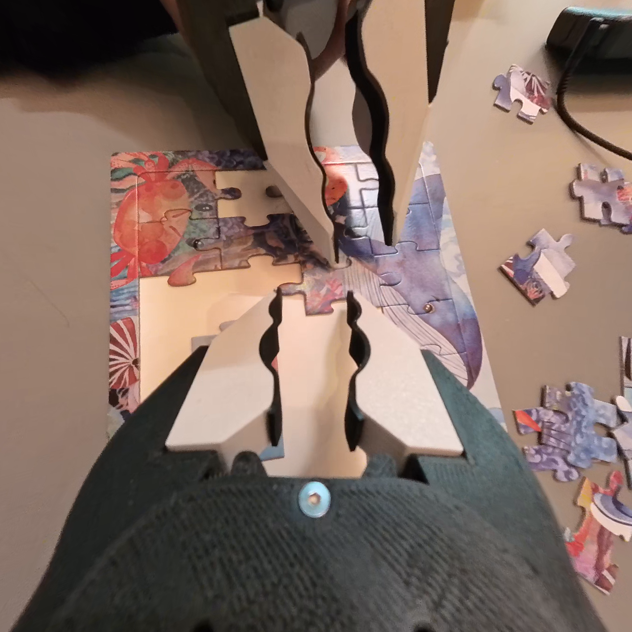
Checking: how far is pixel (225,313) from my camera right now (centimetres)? Around 15 centimetres.
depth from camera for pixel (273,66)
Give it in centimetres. 10 centimetres or so.
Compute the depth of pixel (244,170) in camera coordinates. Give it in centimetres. Depth: 17 centimetres.
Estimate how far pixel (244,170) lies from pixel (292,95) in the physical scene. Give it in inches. They're about 3 inches apart.
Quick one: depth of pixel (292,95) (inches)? 4 inches from the camera.
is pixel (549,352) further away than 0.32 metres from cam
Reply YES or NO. NO
